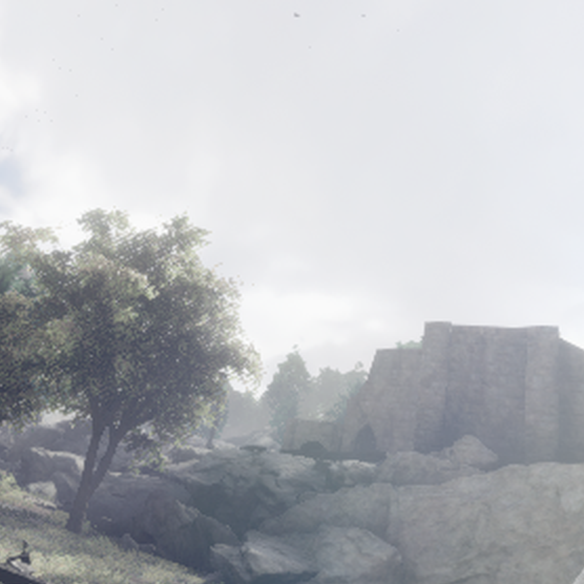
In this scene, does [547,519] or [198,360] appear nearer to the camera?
[547,519]

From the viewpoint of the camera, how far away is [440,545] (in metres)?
26.3

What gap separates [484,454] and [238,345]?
1096 centimetres

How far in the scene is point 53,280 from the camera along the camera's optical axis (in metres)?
28.3

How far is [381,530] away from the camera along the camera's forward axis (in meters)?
28.0

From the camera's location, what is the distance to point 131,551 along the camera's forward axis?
26.4 meters

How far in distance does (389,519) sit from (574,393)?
1006cm

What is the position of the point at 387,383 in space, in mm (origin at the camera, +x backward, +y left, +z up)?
(-52340, -6602, -6589)

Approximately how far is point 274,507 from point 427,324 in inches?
454

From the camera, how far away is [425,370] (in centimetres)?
3427

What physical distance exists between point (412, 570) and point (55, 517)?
14.4 meters

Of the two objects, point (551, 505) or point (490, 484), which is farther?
point (490, 484)

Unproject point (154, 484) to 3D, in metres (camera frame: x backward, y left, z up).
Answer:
(-34.30, 7.14, -9.52)

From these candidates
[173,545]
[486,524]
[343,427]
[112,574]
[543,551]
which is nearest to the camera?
[112,574]

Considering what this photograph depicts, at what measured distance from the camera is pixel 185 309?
91.6 feet

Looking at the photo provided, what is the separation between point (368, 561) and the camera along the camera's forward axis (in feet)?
85.7

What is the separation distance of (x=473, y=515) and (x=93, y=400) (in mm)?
14925

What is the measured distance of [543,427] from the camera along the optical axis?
31246 millimetres

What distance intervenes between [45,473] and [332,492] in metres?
18.8

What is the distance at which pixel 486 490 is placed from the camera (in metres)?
27.4

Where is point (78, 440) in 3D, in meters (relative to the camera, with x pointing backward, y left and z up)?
(-50.44, 16.34, -11.08)

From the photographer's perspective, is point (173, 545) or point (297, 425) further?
point (297, 425)

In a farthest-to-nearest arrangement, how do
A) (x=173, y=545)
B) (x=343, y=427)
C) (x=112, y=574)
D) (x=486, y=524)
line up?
(x=343, y=427), (x=173, y=545), (x=486, y=524), (x=112, y=574)
